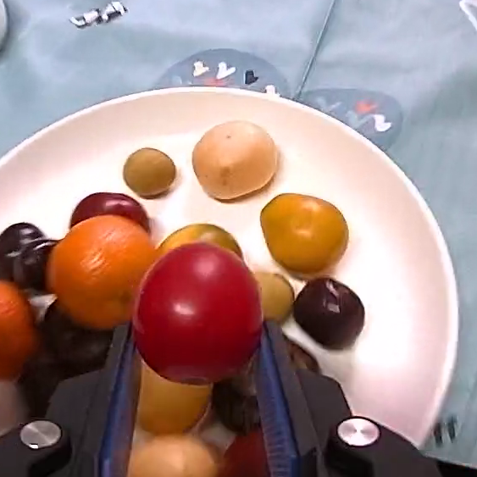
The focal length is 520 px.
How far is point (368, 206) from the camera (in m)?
0.252
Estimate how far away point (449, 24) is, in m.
0.360
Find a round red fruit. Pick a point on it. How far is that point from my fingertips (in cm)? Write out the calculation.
Where the fingertips would meet: pixel (205, 347), depth ≈ 12.9 cm
Round red fruit: pixel (196, 309), depth ≈ 10.7 cm
Forward = object depth − fingertip depth = 10.7 − 12.9 = -2.2 cm
Right of the fingertips ≈ -0.2 cm
Down from the fingertips ≈ -1.5 cm
Straight-line distance = √(forward² + right² + down²) = √((-2.2)² + (-0.2)² + (-1.5)²) = 2.7 cm
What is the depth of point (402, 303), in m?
0.222
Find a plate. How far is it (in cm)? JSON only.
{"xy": [393, 374], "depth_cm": 20.2}
